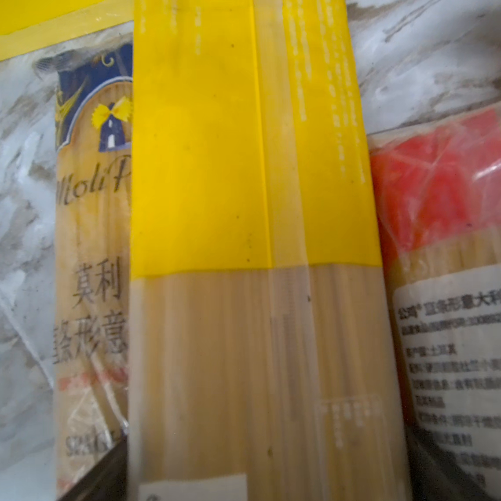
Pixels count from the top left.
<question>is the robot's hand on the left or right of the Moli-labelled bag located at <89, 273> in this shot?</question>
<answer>right</answer>
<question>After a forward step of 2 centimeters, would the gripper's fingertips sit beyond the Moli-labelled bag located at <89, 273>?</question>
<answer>No.</answer>
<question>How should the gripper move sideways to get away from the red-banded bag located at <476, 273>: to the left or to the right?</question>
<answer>left</answer>
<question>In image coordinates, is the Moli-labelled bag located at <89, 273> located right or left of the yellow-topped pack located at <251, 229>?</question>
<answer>left</answer>
